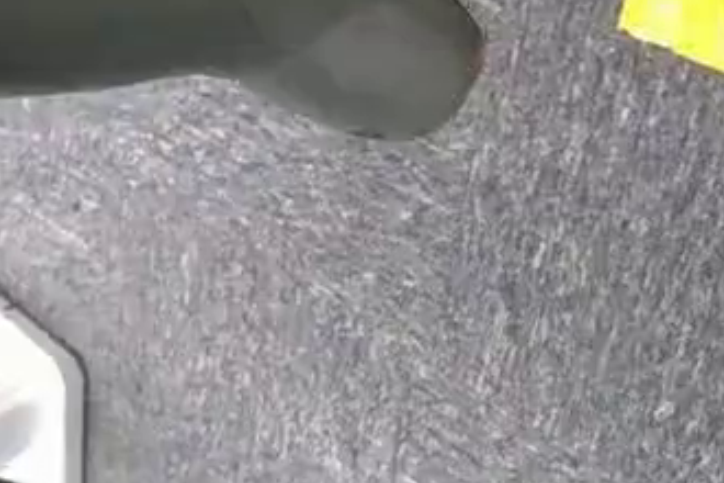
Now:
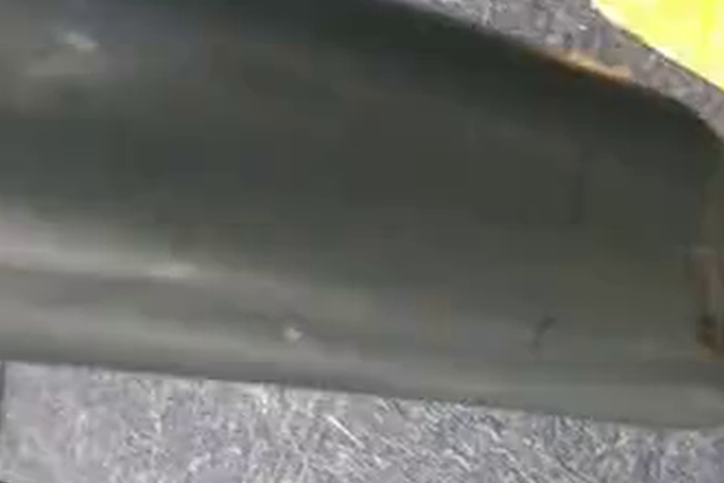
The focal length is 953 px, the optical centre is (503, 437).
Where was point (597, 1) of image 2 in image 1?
[623, 22]
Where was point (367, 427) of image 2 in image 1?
[442, 481]
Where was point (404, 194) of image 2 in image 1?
moved
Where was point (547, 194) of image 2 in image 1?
moved
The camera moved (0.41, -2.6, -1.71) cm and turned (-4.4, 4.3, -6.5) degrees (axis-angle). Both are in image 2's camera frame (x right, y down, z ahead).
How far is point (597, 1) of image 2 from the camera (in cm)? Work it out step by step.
In image 1: (623, 22)
Lens distortion: small
Without the rotation = (623, 22) rotated by (4.4, -4.3, 6.5) degrees = (606, -51)
Shift in y = -51 - 1 = -52 px
Pixels from centre = -51 - 437 = -488 px
Depth = (focal length * move down - pixels from centre * move ahead) / shift = (953 * (-2.6) - (-488) * (-1.71)) / (-52) = (-2477.8 - 834.48) / (-52) = -3312.28 / (-52) = 63.7 cm
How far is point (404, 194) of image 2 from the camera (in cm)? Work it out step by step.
In image 1: it moved, so can't triangulate
Estimated depth ~ 11.2 cm
